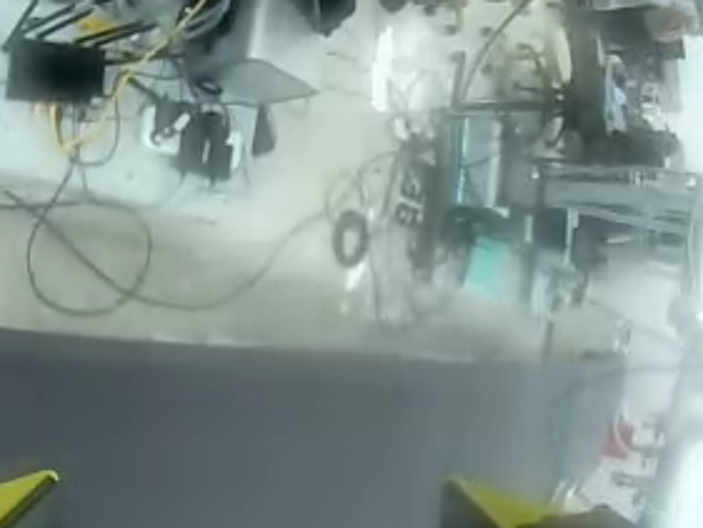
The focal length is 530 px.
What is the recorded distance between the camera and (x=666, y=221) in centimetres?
200.9

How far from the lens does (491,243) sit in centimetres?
265.8

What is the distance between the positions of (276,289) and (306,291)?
13.7 centimetres

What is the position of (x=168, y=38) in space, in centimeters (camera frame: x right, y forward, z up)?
(-36.0, 97.8, 47.4)

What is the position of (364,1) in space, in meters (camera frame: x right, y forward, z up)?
(0.081, 1.855, 1.005)

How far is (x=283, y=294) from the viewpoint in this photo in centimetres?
158.9

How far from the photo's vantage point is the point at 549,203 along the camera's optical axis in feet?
7.58

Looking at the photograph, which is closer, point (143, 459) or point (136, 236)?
point (143, 459)

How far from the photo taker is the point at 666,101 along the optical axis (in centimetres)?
213.7

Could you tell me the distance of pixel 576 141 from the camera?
230.2 centimetres

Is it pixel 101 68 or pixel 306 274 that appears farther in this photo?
pixel 306 274

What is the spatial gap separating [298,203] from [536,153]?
1.29 meters

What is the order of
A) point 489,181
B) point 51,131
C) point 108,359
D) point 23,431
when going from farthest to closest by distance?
1. point 489,181
2. point 51,131
3. point 108,359
4. point 23,431

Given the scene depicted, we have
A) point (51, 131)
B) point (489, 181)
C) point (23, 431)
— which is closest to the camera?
point (23, 431)

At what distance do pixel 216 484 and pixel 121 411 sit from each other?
131 mm

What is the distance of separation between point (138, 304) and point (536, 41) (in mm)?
2704

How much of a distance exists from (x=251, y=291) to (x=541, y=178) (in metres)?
1.50

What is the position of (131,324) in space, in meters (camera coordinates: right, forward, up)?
(-0.516, 1.160, -0.140)

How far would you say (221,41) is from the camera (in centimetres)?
106.2

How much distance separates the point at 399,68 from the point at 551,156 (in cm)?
83.6

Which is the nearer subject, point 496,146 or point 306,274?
point 306,274

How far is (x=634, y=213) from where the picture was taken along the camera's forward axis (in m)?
2.09

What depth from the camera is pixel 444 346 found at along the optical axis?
94.34 inches
